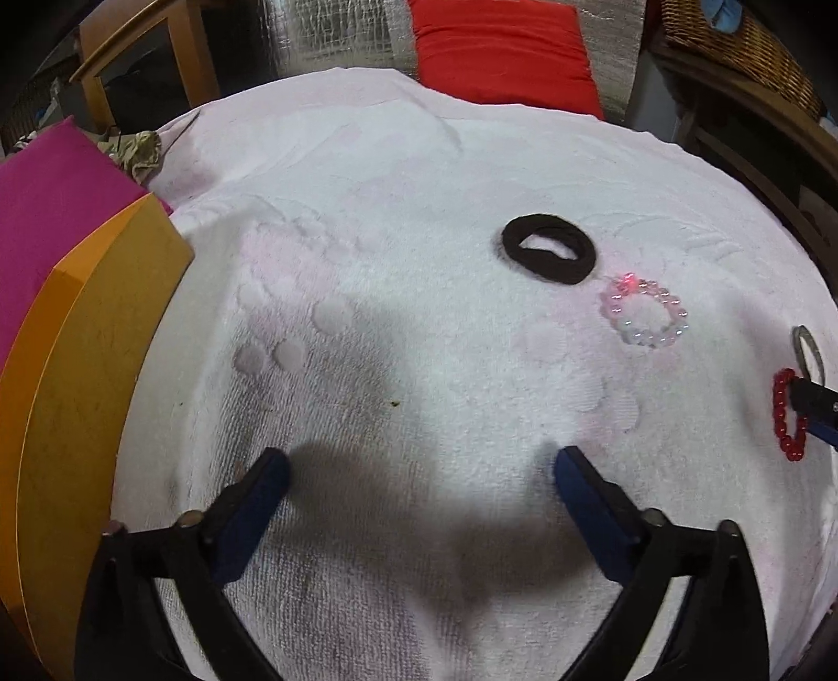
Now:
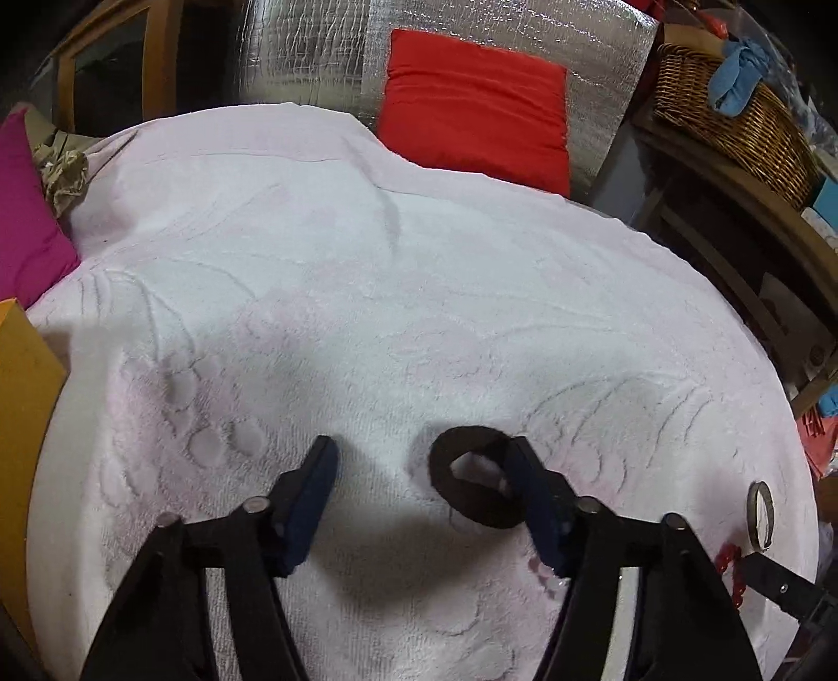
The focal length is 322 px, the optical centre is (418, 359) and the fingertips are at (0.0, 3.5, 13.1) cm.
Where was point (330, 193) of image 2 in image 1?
[396, 122]
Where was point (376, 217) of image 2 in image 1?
[439, 131]
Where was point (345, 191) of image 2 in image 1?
[410, 118]
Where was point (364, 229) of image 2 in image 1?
[431, 140]
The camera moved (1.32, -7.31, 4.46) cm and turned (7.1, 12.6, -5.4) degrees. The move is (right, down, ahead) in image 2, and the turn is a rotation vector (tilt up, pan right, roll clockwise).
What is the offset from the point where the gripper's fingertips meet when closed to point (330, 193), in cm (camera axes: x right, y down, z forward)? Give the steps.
In image 1: (396, 122)
Lens distortion: too large to triangulate
Depth ≈ 24.8 cm
Right of the camera ≈ -7.7 cm
Down from the camera ≈ -14.6 cm
Offset = (right, down, depth) - fingertips = (-7.7, -14.6, 24.8) - (0.0, 3.5, 13.1) = (-7.7, -18.1, 11.7) cm
Would closing now pinch that exact spot? no
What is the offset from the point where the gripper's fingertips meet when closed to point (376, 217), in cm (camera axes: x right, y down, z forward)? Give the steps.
In image 1: (439, 131)
Lens distortion: too large to triangulate
Depth ≈ 23.3 cm
Right of the camera ≈ -3.3 cm
Down from the camera ≈ -11.1 cm
Offset = (right, down, depth) - fingertips = (-3.3, -11.1, 23.3) - (0.0, 3.5, 13.1) = (-3.3, -14.6, 10.2) cm
Would closing now pinch that exact spot? no
